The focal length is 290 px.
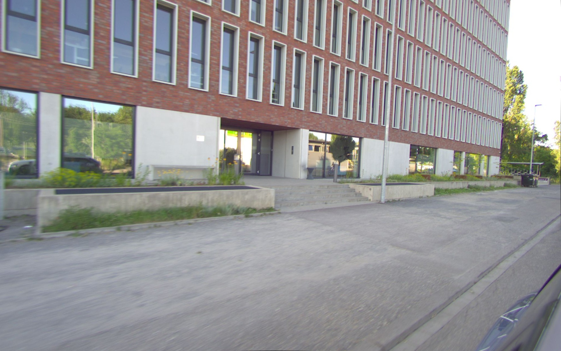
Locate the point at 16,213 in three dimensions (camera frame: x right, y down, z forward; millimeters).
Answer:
(-5716, 863, 6371)

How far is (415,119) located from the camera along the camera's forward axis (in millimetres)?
22767

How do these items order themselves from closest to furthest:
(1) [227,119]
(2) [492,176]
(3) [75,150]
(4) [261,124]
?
(3) [75,150] → (1) [227,119] → (4) [261,124] → (2) [492,176]

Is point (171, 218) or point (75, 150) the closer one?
point (171, 218)

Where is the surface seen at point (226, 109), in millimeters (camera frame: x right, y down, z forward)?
(-2183, -2628, 12677)

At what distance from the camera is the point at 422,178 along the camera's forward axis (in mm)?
18575

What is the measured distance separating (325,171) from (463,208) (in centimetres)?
1011

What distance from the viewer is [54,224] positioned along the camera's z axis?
17.9 feet

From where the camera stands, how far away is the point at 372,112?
19.7 metres

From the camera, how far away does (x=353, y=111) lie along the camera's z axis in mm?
17868

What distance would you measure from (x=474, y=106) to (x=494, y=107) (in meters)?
5.62

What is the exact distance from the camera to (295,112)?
15.0 m

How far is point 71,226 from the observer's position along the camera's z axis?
5353 mm

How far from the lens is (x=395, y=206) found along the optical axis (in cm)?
1050

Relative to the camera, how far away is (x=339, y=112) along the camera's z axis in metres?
17.1

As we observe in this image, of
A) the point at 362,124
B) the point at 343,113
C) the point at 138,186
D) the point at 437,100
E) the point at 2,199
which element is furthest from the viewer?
the point at 437,100

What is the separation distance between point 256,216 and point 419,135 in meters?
19.5

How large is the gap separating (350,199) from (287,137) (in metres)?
6.05

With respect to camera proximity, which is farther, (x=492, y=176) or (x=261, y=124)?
(x=492, y=176)

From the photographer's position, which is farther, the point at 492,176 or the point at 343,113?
the point at 492,176

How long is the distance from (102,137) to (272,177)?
25.7 ft

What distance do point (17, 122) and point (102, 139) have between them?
7.38ft

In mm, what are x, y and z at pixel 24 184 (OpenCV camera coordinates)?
(-5976, 274, 6880)
